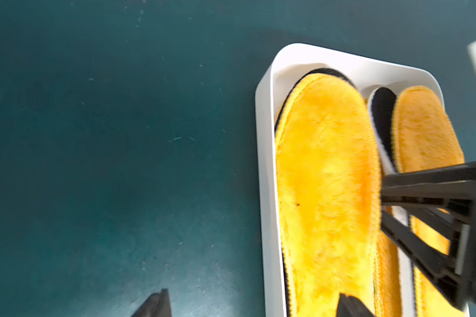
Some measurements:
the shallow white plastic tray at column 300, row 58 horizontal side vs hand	right
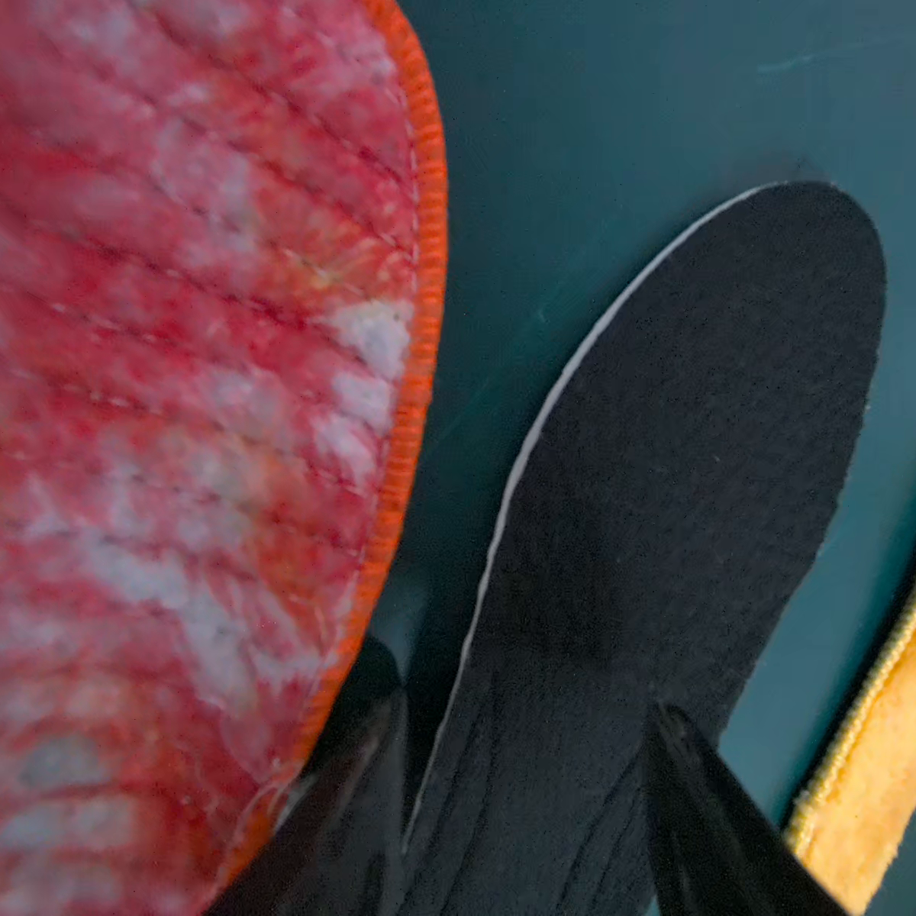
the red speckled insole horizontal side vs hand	left
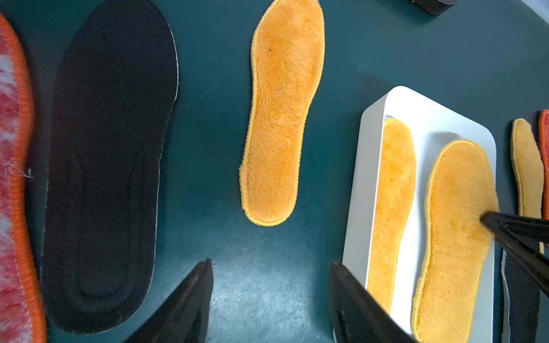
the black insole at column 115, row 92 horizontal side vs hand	left
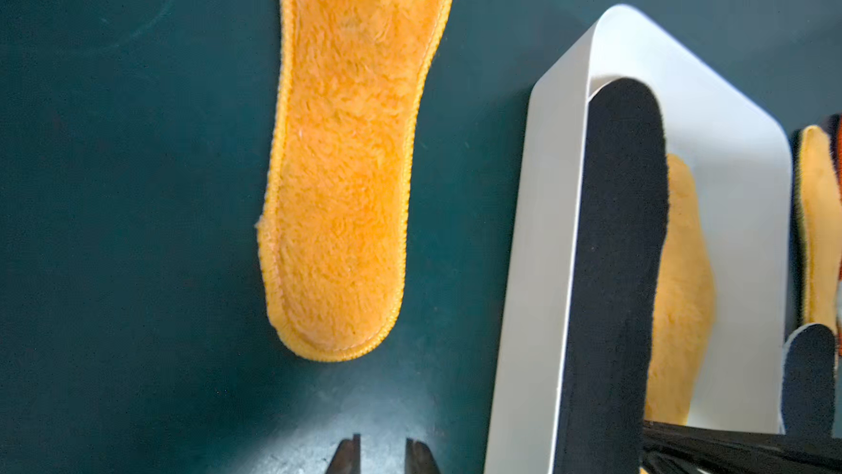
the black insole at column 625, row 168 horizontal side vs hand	right
